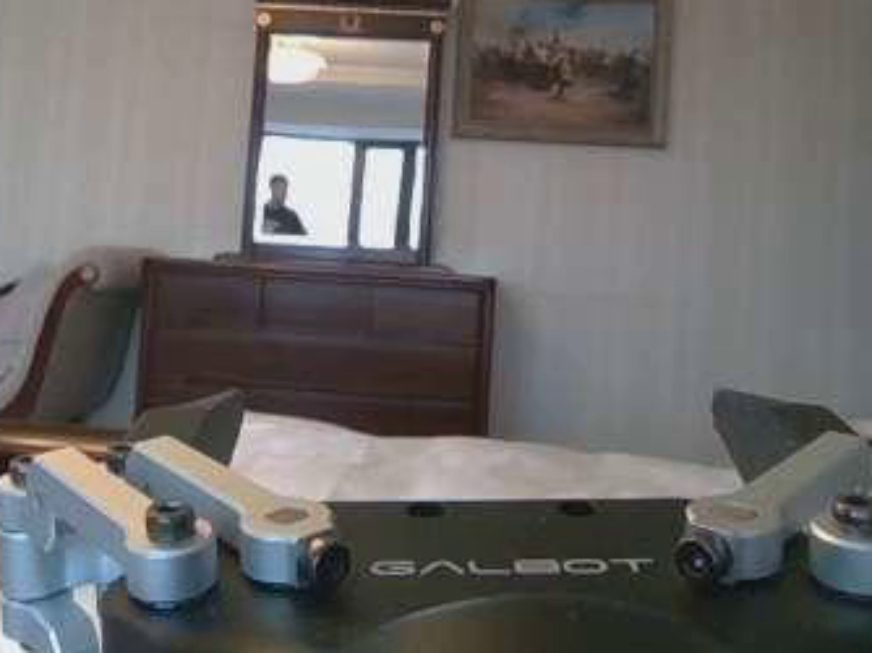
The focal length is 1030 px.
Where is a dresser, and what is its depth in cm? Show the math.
Position in the image: (358, 346)
Opposite edges: (142, 333), (489, 356)
Apparent span = √((489 - 142)² + (356 - 333)²) = 348 px
True span ≈ 113.2 cm
Distance from the camera = focal length · true span / apparent span = 1030 · 113.2 / 348 = 335.0 cm
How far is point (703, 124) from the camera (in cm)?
381.3
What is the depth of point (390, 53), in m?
3.83
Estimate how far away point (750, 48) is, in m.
3.83
